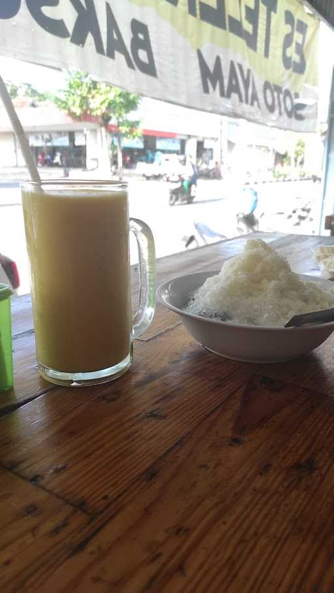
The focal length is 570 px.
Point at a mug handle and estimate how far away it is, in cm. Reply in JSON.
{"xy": [144, 277], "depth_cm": 41.0}
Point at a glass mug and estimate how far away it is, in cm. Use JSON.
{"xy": [85, 277], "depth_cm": 39.2}
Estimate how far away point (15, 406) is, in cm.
39.1
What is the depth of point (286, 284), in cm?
41.1
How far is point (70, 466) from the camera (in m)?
0.37
